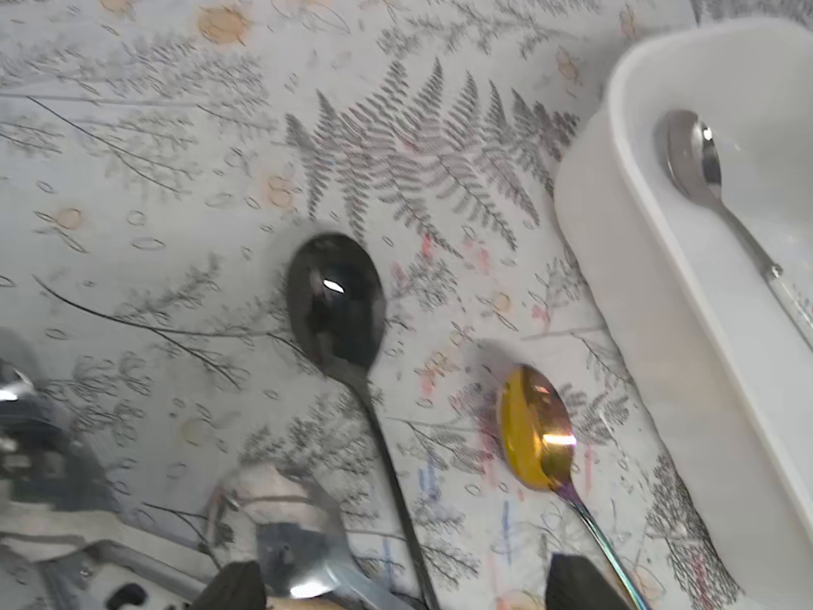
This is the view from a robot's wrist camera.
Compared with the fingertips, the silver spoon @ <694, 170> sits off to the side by 15.5 cm to the right.
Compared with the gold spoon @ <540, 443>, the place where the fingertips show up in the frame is lower.
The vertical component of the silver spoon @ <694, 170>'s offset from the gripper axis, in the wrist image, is 1.4 cm up.
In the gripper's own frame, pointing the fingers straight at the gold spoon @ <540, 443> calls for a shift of 5.5 cm to the right and 5.6 cm down.
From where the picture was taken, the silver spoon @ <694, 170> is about 27.3 cm away.
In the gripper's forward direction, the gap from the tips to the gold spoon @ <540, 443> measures 9.3 cm.
